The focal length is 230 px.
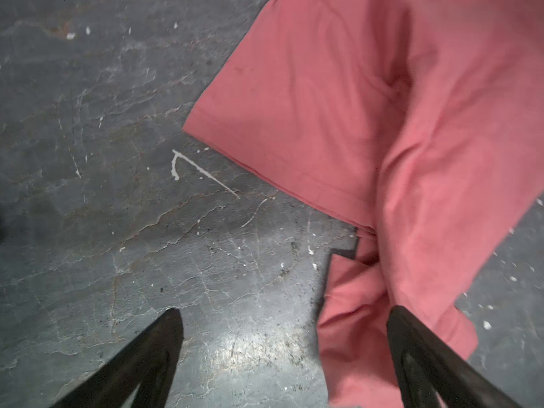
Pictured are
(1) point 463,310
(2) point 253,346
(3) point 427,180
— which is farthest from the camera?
(1) point 463,310

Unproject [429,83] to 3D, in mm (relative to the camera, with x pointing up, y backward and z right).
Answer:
(92, -176, 129)

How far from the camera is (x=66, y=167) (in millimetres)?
196

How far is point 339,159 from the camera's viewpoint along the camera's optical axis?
0.216 m

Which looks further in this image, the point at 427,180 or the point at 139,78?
the point at 139,78

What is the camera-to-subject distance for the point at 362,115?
0.701 feet

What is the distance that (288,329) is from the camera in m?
0.205

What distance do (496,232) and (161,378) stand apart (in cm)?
25.0

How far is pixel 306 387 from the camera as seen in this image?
20.3cm

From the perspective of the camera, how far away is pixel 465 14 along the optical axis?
189 mm

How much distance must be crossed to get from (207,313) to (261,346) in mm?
53

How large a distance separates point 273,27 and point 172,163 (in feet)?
0.510

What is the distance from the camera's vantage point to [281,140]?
0.698 feet

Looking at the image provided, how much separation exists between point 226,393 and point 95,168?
0.676 ft

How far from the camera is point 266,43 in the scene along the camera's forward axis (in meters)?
0.215

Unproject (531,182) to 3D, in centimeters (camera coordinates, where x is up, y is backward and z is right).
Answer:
(1.8, -19.1, 23.5)
